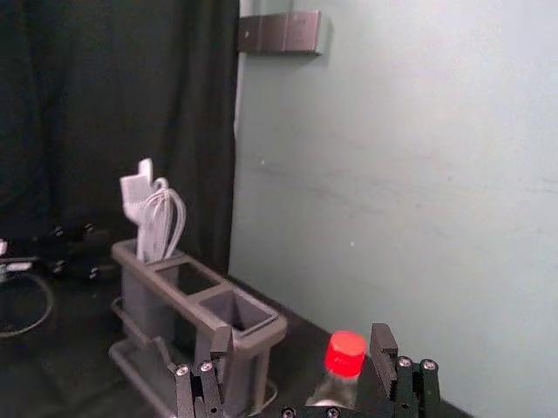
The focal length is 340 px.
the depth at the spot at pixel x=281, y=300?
approximately 1.046m
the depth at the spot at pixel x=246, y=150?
approximately 1.046m
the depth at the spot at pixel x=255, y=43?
approximately 0.905m
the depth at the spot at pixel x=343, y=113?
approximately 0.820m
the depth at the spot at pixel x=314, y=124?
approximately 0.877m
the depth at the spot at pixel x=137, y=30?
approximately 0.839m
